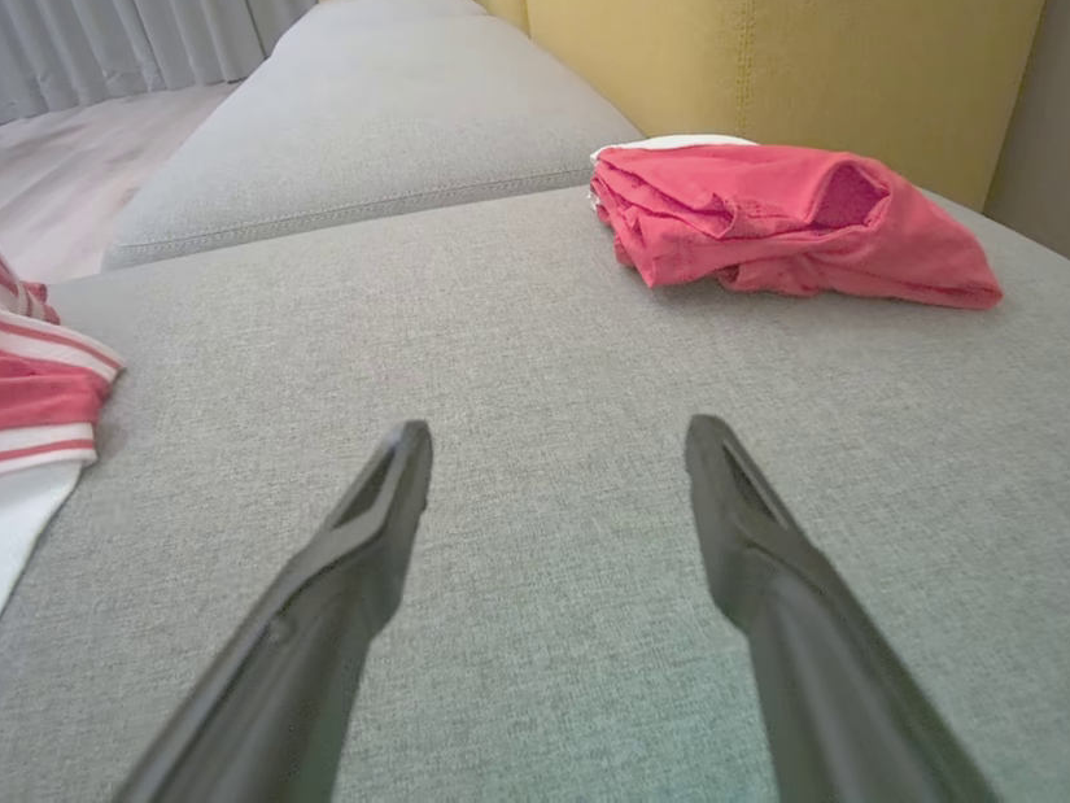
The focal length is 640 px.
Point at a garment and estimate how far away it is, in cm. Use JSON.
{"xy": [793, 221], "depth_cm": 26.2}
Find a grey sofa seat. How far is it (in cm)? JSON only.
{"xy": [407, 110], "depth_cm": 68.6}
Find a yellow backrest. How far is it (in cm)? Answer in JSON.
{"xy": [787, 7], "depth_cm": 51.2}
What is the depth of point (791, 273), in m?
0.275
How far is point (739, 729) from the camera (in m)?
0.152
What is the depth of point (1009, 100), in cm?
58.6
